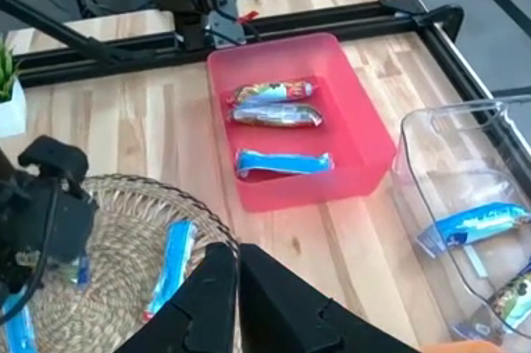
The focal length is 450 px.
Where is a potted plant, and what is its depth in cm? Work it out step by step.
Position in the image: (6, 118)
Opposite edges: (0, 36), (6, 136)
Span in the image = sqrt((6 - 0)**2 + (136 - 36)**2) = 100 px
Actual span ~ 14.3 cm
Distance = focal length * actual span / span in the image = 450 * 14.3 / 100 = 64.3 cm
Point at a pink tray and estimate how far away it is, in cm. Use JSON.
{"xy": [306, 56], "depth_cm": 67.5}
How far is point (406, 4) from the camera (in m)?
0.748
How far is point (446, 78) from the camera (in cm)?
66.0
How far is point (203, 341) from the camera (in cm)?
6.2
